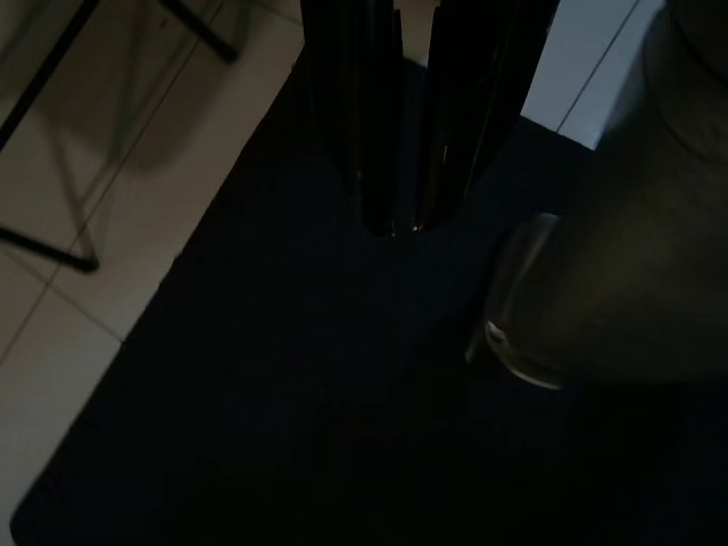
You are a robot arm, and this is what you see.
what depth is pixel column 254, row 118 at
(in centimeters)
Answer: around 76 cm
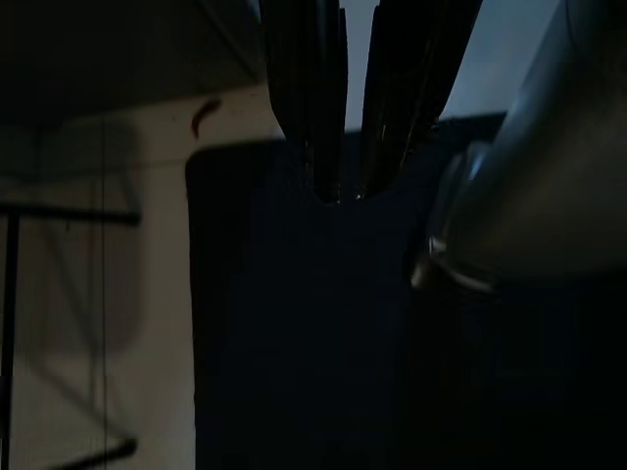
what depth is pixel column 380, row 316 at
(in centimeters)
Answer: around 62 cm
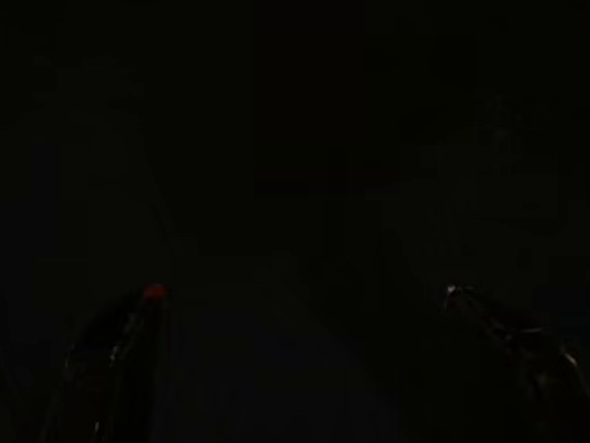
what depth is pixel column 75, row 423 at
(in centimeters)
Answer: around 7 cm
